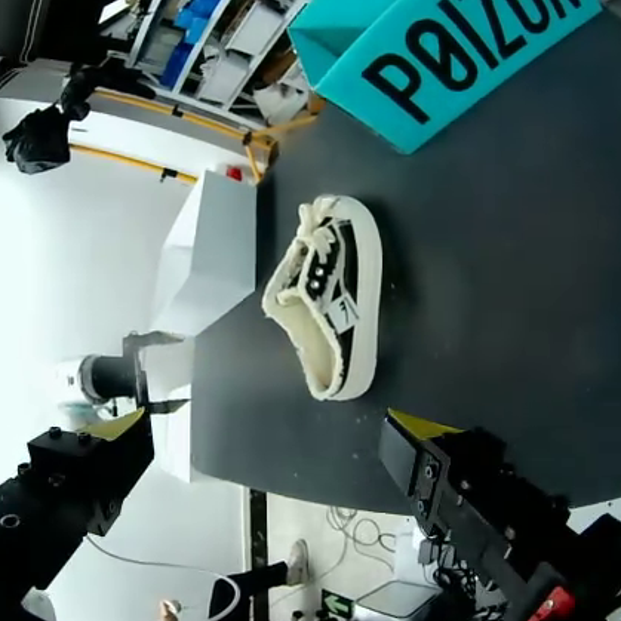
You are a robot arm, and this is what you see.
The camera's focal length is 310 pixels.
Is the shoe more than 3 in in width?
=> yes
How far off is the shoe from whoever took this picture, in inches?
=> The depth of the shoe is 13.0 in.
